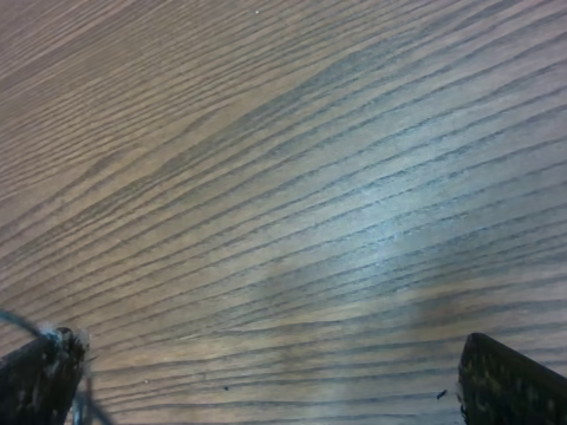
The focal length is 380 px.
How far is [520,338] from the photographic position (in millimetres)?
157

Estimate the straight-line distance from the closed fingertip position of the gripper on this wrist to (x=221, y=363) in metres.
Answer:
0.12

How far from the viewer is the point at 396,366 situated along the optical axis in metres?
0.17

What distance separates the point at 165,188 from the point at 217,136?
4.4 cm

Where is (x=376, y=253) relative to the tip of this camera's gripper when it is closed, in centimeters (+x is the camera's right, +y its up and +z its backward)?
(4.5, 1.5, -8.5)

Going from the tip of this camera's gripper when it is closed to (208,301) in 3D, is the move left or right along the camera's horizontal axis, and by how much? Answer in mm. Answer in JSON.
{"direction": "left", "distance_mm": 38}

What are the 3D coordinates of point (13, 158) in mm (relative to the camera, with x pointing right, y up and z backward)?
(-194, 39, -269)

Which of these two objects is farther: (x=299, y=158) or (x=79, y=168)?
(x=79, y=168)

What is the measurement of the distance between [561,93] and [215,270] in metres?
0.18

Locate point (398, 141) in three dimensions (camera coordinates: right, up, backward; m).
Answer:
(0.055, 0.034, -0.183)

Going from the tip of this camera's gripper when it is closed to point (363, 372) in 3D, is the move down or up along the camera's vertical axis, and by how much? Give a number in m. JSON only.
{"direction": "down", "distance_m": 0.039}

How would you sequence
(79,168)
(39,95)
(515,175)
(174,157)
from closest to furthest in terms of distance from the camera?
(515,175)
(174,157)
(79,168)
(39,95)

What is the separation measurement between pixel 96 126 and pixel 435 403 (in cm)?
24.7

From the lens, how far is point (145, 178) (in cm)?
22.9

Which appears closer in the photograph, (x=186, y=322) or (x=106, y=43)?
(x=186, y=322)

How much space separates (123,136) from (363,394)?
20.0 cm

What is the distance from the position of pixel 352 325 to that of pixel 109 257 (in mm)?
149

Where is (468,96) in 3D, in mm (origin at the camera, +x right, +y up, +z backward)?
(84, 53, -175)

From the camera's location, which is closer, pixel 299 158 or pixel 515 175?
pixel 515 175

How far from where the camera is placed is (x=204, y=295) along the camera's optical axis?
207mm

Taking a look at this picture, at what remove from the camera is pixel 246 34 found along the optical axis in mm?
218

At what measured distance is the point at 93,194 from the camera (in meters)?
0.24

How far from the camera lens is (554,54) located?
0.17 m

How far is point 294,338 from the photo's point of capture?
18.8 cm

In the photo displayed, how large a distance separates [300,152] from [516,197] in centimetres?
10.0

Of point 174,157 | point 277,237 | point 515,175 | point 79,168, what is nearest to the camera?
point 515,175

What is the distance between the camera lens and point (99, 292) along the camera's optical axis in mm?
230
